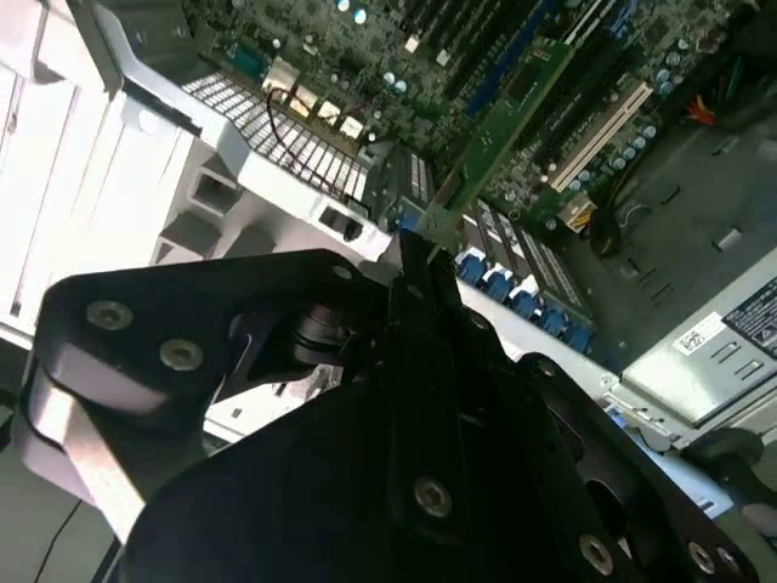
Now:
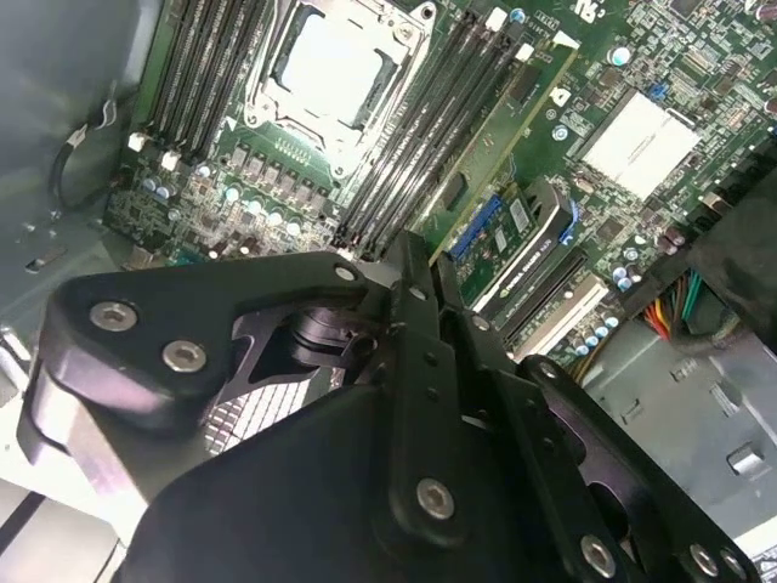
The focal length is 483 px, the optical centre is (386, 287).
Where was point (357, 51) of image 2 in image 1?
out of view
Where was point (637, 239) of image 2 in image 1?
[681, 44]
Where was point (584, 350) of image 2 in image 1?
[621, 163]
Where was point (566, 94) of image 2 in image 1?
out of view
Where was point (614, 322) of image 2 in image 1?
[652, 132]
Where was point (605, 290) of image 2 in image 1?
[649, 90]
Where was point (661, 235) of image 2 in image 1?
[703, 38]
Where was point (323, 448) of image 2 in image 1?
on the gripper
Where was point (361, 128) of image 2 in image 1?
out of view
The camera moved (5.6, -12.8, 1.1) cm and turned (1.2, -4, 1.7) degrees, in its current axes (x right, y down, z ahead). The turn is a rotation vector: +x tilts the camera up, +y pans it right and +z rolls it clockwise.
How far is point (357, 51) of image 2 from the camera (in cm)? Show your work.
Same point in image 1: out of view, so can't triangulate
Estimated depth ≈ 24.2 cm
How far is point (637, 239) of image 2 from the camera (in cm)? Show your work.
Same point in image 1: (681, 44)
Lens distortion: small
Without the rotation = (681, 44) rotated by (-1.2, 4, -1.7) degrees = (718, 36)
Parallax in y = 36 - 239 = -203 px
Pixels from centre = 36 - 287 = -251 px
Depth = (focal length × move down - pixels from centre × move ahead) / parallax = (483 × (-12.8) - (-251) × 1.1) / (-203) = (-6182.4 - (-276.1)) / (-203) = -5906.3 / (-203) = 29.1 cm
